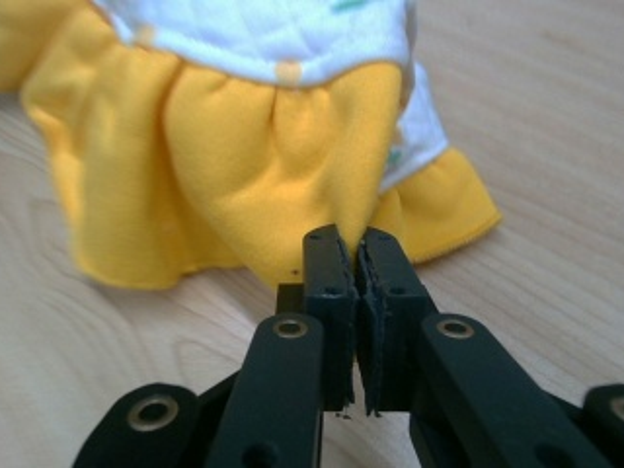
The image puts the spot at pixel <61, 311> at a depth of 14.8 cm.
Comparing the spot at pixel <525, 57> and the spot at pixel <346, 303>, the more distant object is the spot at pixel <525, 57>.
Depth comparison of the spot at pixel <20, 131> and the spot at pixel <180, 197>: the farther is the spot at pixel <20, 131>.
